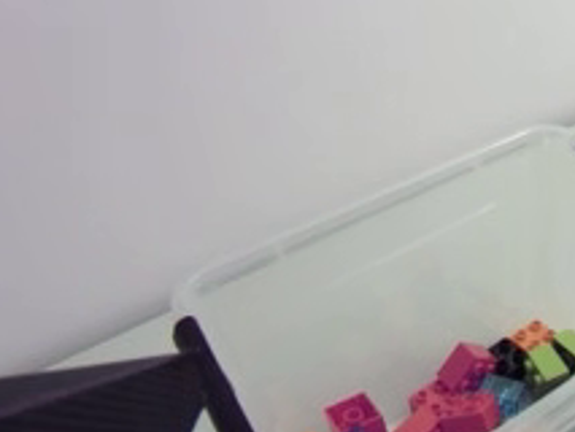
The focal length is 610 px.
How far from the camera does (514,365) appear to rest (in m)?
0.42

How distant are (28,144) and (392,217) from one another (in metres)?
0.32

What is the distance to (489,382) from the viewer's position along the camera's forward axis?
402 mm

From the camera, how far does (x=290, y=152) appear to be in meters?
0.61

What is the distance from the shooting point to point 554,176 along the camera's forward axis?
1.291 ft

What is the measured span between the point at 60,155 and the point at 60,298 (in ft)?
0.47

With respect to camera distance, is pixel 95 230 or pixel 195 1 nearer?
pixel 195 1

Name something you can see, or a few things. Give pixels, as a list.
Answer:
- clear container (446, 176)

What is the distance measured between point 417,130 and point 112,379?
0.61 metres

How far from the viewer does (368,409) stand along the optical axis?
40.0cm

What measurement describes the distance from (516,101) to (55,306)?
1.870 feet

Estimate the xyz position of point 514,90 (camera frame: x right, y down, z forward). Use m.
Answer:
(0.269, -0.152, 0.689)

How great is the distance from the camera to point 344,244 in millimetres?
366

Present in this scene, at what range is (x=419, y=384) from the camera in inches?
16.91

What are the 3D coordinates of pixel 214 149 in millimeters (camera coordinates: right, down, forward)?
(-70, -62, 574)

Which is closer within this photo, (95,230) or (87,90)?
(87,90)

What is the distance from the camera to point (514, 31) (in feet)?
2.14

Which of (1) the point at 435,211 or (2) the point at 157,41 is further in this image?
(2) the point at 157,41
